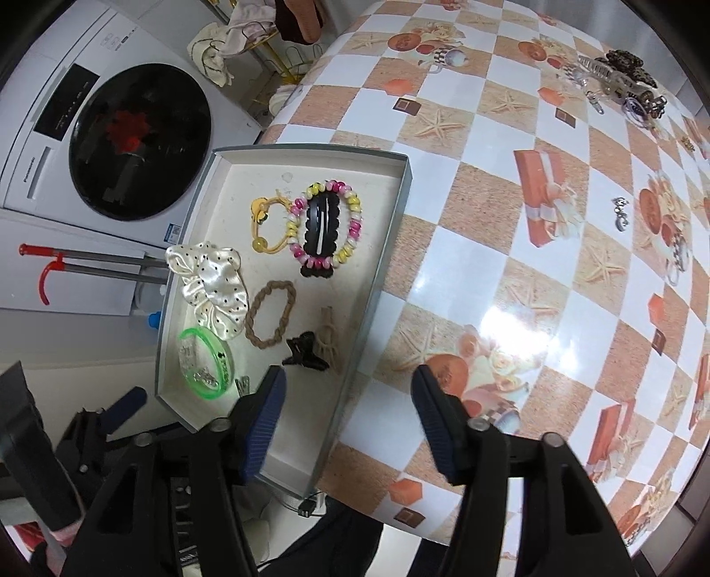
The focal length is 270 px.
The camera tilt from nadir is 16 deg.
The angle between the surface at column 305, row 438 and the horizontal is 2 deg.
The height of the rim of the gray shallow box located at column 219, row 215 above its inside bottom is 28 mm.
